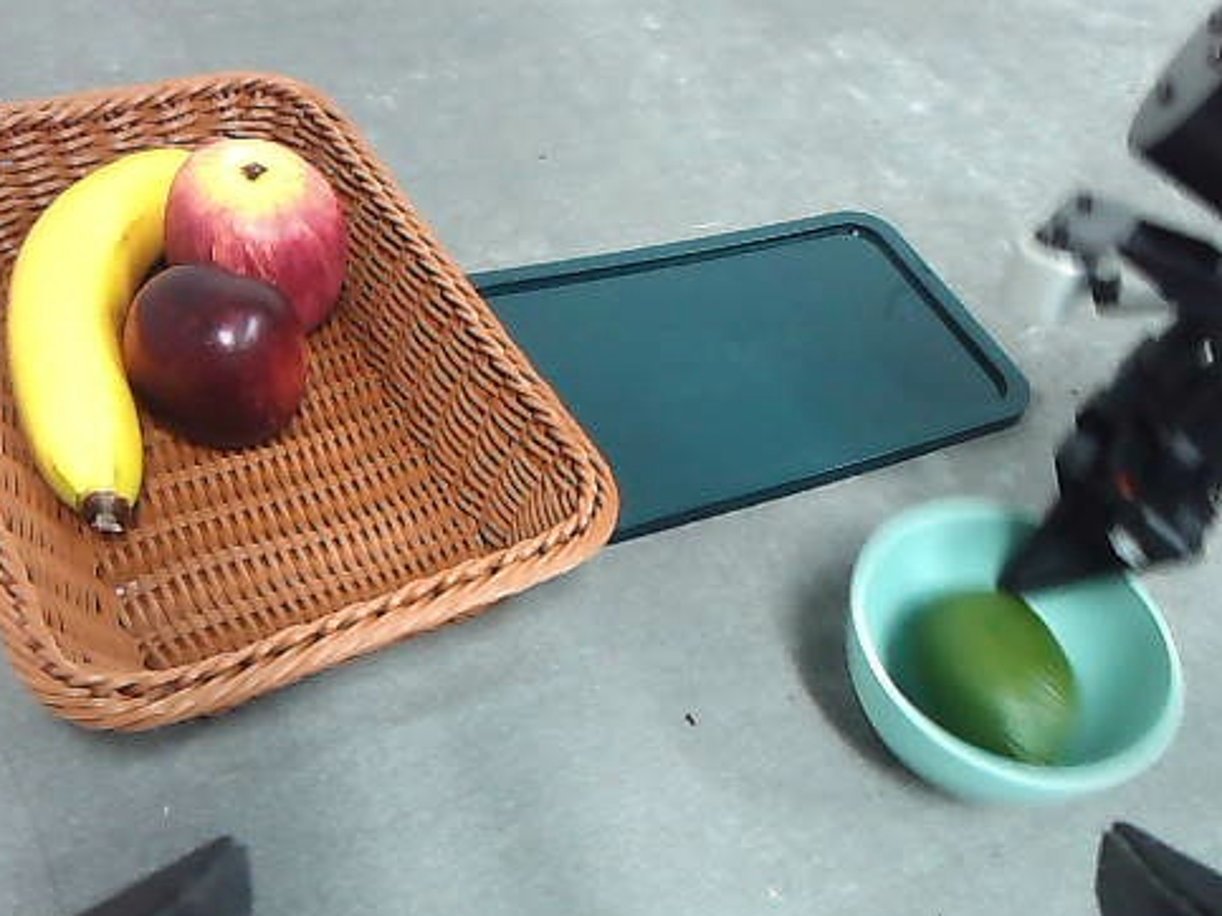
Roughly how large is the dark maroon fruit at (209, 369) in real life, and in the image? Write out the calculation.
True size: about 6.4 cm
Edge pixels: (185, 436), (243, 276)
Size in the image = sqrt((243 - 185)^2 + (436 - 276)^2) = 170 px
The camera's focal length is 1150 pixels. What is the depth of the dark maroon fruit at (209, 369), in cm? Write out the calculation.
Depth = focal length * true size / size in the image = 1150 * 6.4 / 170 = 43.3 cm
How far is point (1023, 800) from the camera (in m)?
0.40
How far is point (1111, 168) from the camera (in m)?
0.74
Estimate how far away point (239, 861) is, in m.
0.12
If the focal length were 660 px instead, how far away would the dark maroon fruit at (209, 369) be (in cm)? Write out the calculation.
Depth = focal length * true size / size in the image = 660 * 6.4 / 170 = 24.8 cm
